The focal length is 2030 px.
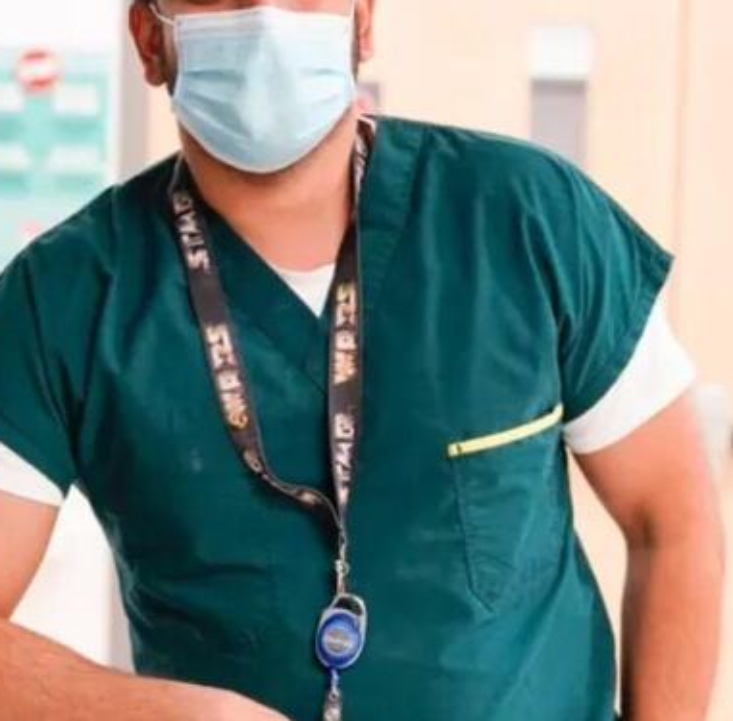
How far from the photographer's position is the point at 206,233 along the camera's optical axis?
1.35 meters

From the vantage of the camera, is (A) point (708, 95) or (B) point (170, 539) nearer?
(B) point (170, 539)

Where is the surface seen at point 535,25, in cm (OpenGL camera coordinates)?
(30, 59, -358)

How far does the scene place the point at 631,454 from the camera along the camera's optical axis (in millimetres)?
1371

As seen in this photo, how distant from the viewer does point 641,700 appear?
1408 millimetres

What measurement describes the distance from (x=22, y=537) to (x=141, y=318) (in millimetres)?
160

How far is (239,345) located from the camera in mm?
1309

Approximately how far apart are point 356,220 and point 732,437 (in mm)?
2351

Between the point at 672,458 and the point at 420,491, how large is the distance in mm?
198

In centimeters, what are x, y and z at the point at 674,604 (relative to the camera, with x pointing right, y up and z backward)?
(21, -17, -139)

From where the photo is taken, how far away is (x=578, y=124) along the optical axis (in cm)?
360

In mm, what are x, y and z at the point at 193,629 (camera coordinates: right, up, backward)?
(-111, -172, -1290)

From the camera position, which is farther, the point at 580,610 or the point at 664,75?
the point at 664,75

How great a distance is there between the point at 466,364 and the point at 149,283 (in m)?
0.21

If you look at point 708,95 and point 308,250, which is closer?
point 308,250

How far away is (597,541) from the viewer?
3.61 m

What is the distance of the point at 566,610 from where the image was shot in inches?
53.3

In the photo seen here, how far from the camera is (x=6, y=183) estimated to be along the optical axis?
3403mm

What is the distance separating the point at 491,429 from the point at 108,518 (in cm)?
26

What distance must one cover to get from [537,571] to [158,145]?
7.67 ft

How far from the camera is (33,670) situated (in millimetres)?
1211
